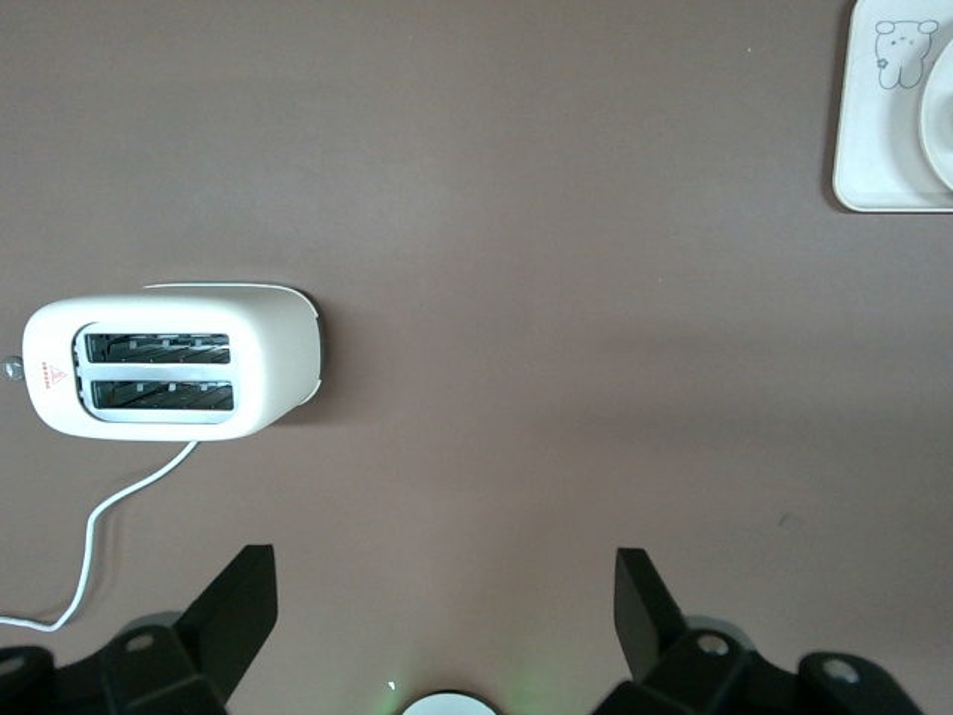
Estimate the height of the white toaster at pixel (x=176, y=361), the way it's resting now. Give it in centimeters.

It's 16.2 cm tall.

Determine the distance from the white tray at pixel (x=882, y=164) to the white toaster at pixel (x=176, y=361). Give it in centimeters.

They're about 72.1 cm apart.

